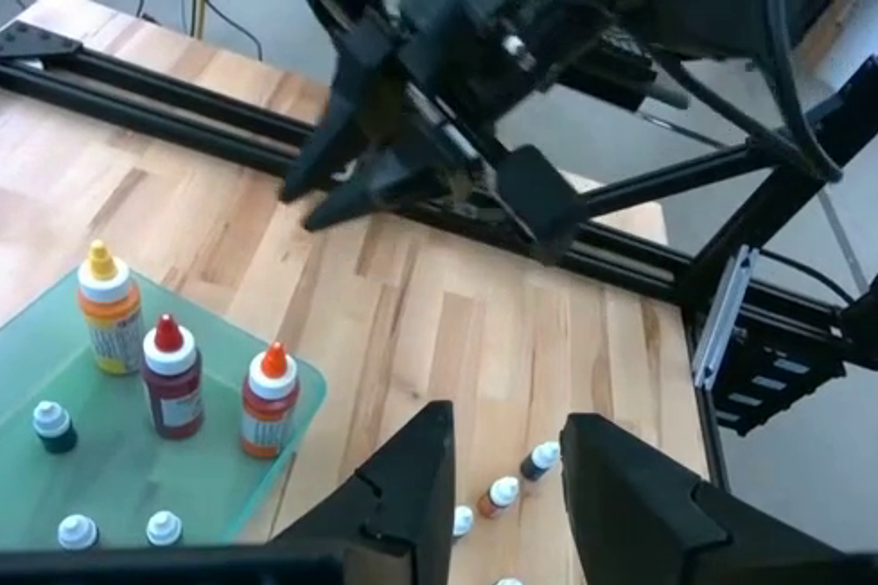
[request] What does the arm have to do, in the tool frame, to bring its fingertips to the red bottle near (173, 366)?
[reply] Left: 7.0 inches, down: 3.2 inches, forward: 8.3 inches.
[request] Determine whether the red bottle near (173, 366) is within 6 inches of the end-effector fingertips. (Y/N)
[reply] N.
